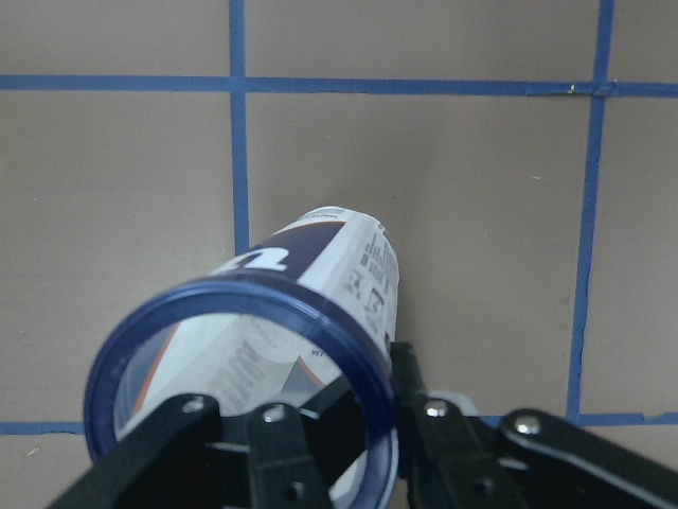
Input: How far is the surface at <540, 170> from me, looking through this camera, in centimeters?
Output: 34.0
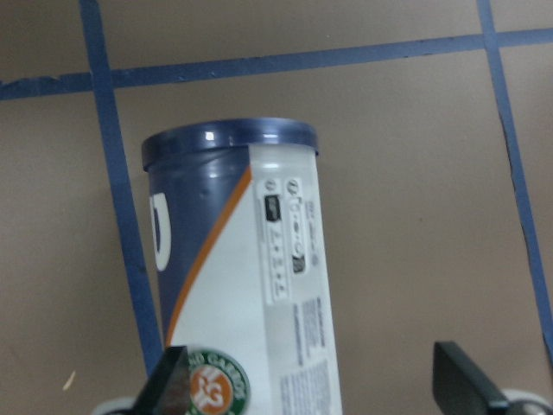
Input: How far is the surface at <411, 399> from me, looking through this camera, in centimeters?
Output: 23.9
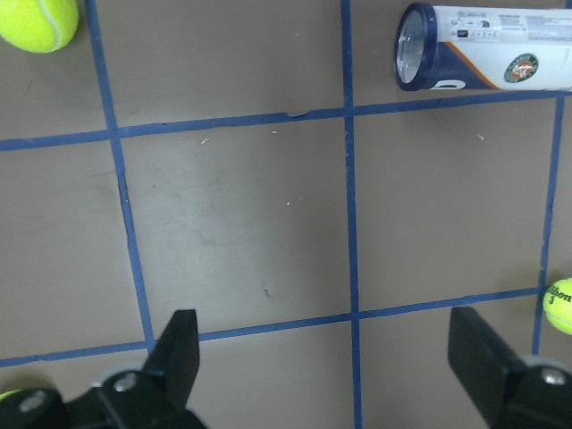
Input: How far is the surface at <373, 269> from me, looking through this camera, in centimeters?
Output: 48.9
